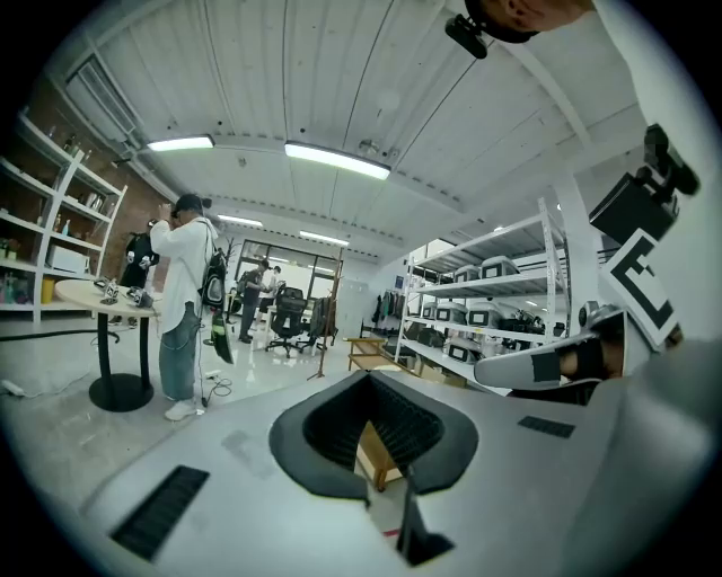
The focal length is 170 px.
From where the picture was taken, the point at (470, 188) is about 1.95 m away.
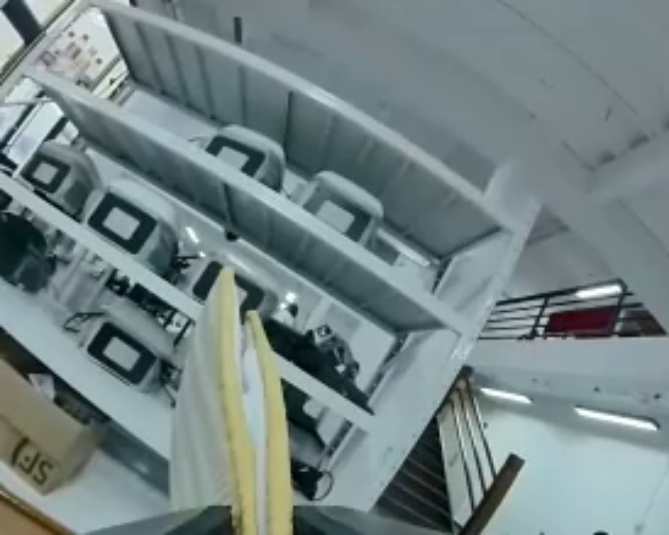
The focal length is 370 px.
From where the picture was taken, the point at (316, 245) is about 1.35 m away.
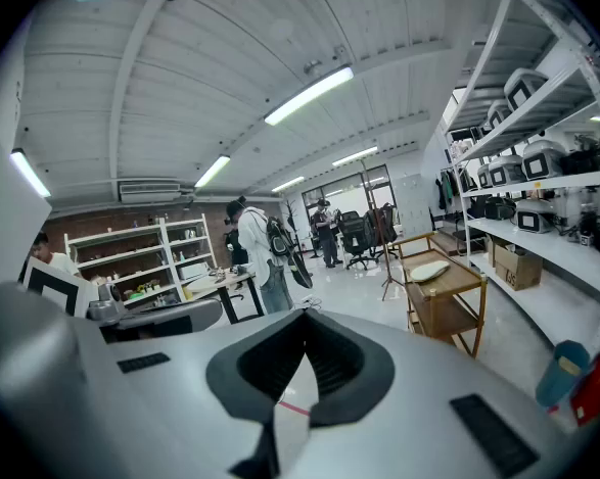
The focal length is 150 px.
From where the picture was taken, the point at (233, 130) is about 2.05 m away.
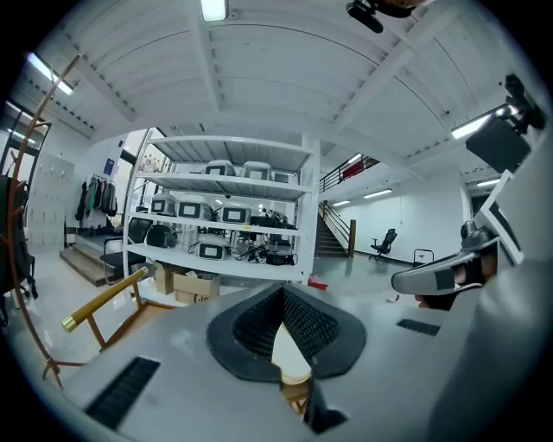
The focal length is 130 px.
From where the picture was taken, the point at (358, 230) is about 4.85 m away.
